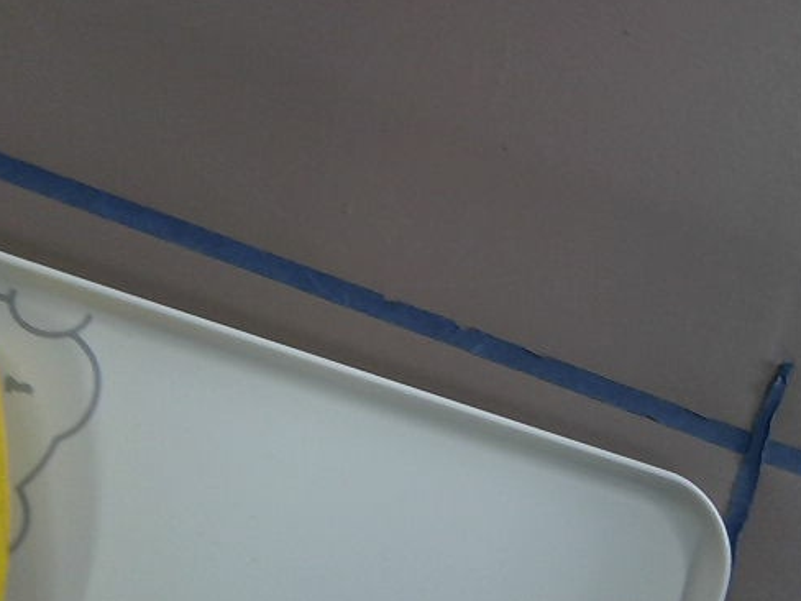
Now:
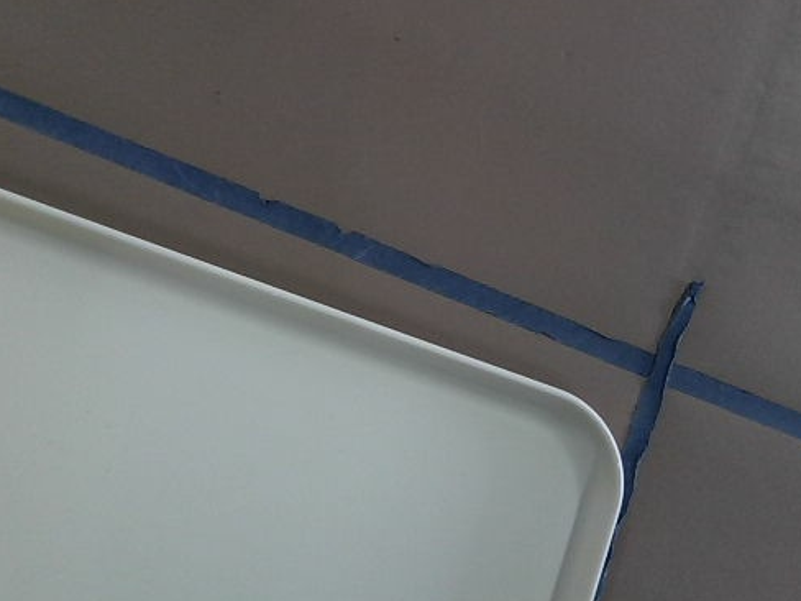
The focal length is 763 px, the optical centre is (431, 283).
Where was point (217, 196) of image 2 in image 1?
[347, 299]
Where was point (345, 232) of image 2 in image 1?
[463, 328]
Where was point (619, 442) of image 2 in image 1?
[724, 519]
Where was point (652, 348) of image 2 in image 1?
[748, 427]
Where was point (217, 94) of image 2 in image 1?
[344, 205]
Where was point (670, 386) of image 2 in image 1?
[765, 462]
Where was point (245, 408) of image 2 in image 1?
[380, 497]
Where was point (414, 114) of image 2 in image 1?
[522, 215]
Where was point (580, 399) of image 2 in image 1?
[688, 481]
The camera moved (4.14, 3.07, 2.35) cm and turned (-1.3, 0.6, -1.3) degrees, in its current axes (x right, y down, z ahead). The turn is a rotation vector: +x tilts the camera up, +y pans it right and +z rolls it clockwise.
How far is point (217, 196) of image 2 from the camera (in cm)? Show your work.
In image 1: (347, 299)
Lens distortion: small
With the camera's turn undone = (347, 299) rotated by (1.3, -0.6, 1.3) degrees = (339, 280)
Disparity in x = 339 - 217 = 122 px
Pixels from centre = 339 - 431 = -92 px
Depth = (focal length · move right - pixels from centre · move ahead) / disparity = (763 · 4.14 - (-92) · 2.35) / 122 = (3158.82 - (-216.2)) / 122 = 3375.02 / 122 = 27.7 cm
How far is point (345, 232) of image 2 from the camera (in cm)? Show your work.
In image 1: (463, 328)
Lens distortion: small
With the camera's turn undone = (463, 328) rotated by (1.3, -0.6, 1.3) degrees = (454, 311)
Disparity in x = 454 - 345 = 109 px
Pixels from centre = 454 - 431 = 23 px
Depth = (focal length · move right - pixels from centre · move ahead) / disparity = (763 · 4.14 - 23 · 2.35) / 109 = (3158.82 - 54.05) / 109 = 3104.77 / 109 = 28.5 cm
